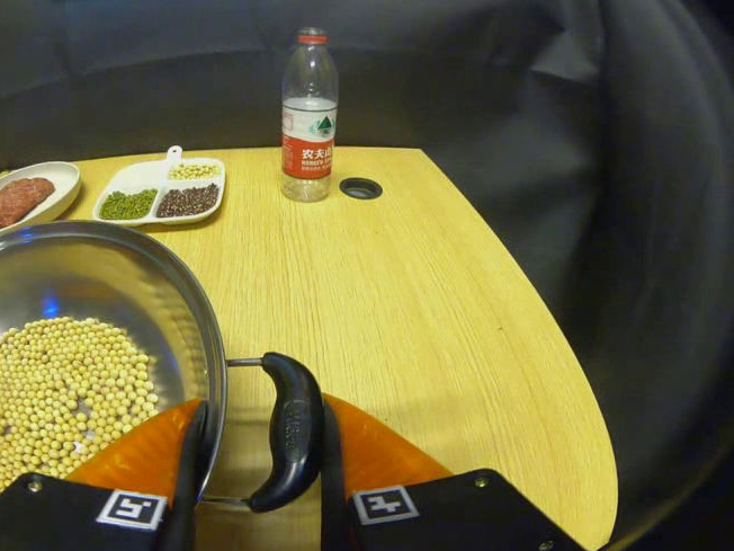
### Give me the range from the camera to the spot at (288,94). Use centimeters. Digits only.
33.2

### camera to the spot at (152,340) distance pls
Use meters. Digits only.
0.187

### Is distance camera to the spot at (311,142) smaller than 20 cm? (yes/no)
no

